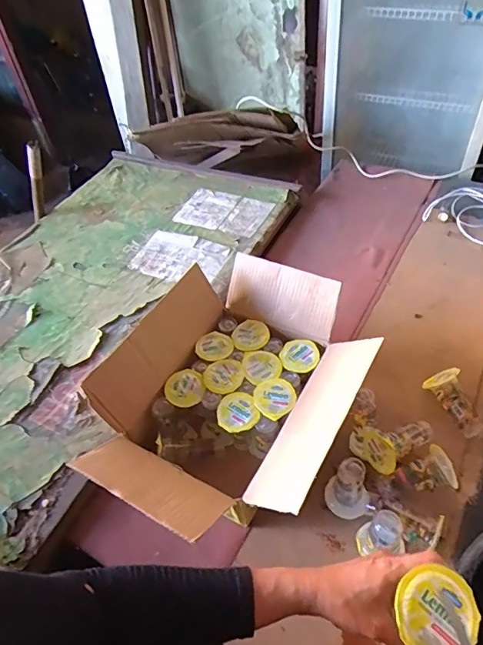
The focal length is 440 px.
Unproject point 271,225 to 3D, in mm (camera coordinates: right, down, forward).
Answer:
(83, -272, 1218)

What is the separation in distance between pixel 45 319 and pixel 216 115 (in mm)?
781

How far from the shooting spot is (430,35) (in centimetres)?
125.2

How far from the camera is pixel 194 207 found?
50.46 inches

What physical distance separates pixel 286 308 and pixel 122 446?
0.388 meters

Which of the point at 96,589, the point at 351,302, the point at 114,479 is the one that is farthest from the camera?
the point at 351,302

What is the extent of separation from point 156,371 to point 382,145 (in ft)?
3.884

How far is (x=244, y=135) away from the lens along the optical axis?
1.392m

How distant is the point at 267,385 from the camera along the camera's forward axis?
2.556 feet

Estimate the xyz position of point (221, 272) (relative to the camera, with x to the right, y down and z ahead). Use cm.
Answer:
(-5.1, -12.5, 109.9)

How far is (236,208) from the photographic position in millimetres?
1264

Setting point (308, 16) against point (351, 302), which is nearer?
point (351, 302)

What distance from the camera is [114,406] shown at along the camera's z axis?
730 millimetres

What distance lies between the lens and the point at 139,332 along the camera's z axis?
28.64 inches

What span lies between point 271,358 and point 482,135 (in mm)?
1023

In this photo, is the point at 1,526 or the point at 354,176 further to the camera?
the point at 354,176

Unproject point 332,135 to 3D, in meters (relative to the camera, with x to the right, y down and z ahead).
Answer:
(0.321, -0.660, 1.532)

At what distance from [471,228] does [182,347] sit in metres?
0.884

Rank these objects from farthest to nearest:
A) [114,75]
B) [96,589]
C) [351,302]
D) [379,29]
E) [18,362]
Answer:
1. [114,75]
2. [379,29]
3. [351,302]
4. [18,362]
5. [96,589]

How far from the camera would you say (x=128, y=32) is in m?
1.842

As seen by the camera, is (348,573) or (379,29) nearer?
(348,573)

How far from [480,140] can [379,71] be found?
399mm

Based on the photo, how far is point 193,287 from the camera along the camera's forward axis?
0.813 metres
